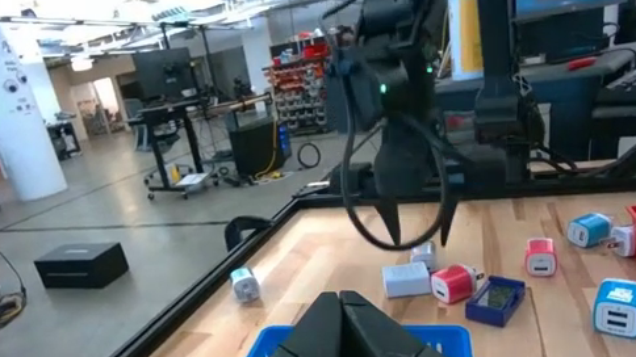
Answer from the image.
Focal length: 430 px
(1) Is the blue tray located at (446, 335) left or right of the robot hand? Tell me briefly.
Solution: Right, I think.
(2) Is the blue block located at (620, 295) left or right of the robot hand? Tell me briefly.
Solution: Right, I think.
(3) Determine the axial distance between the fingertips and the blue block located at (620, 295). A rough figure will do. Tell me briefly.
Solution: 0.21 metres ahead.
(4) how much further does the gripper need to advance to be level with the blue tray
A rough figure will do. Tell me briefly.
Solution: About 0.16 metres, forward only.
(5) In the wrist camera's image, what's the vertical gap between the blue tray and the gripper's pointing direction? A rough figure will do. Tell me briefly.
Solution: Should be 0.11 metres down.
